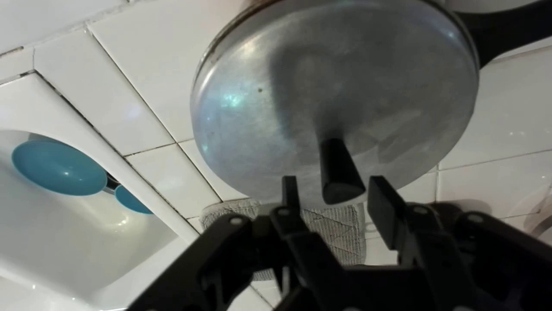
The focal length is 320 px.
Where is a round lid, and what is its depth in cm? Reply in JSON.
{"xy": [353, 70], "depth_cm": 14.6}
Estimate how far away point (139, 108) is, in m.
0.252
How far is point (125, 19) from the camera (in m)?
0.200
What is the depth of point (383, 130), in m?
0.174
